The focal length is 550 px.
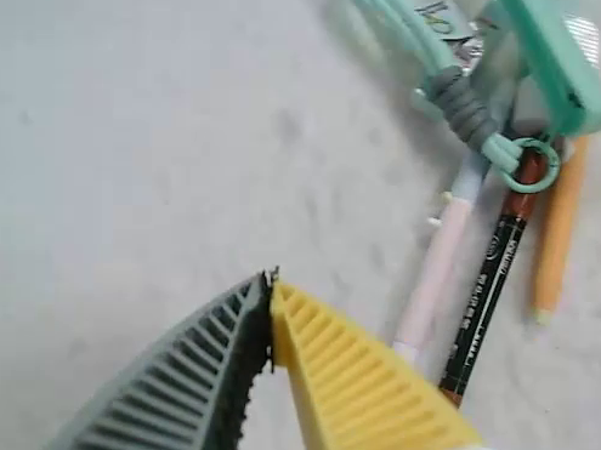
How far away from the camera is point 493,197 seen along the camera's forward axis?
22.9 cm

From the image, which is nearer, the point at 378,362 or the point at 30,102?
the point at 378,362

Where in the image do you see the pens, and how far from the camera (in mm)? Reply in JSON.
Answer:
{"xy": [483, 278], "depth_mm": 214}

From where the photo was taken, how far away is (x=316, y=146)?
25.0 centimetres

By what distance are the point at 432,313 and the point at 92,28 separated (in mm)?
227

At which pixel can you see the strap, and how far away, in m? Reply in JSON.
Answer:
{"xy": [404, 18], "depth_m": 0.244}

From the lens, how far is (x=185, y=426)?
88mm

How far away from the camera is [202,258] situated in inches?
9.67

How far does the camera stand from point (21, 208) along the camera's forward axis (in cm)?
26.8

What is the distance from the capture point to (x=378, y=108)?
25.0cm

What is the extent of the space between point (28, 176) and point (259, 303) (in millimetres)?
202

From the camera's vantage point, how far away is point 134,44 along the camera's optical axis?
0.929 ft

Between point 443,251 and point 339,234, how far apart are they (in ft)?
0.148

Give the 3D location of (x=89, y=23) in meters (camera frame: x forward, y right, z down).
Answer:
(0.293, -0.113, -0.108)

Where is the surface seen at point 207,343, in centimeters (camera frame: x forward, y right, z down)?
(10.6, -1.8, 2.3)

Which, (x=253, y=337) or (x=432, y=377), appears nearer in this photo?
(x=253, y=337)

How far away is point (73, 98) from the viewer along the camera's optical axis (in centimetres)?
28.0

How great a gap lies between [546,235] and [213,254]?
0.140m

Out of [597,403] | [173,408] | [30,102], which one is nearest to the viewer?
[173,408]
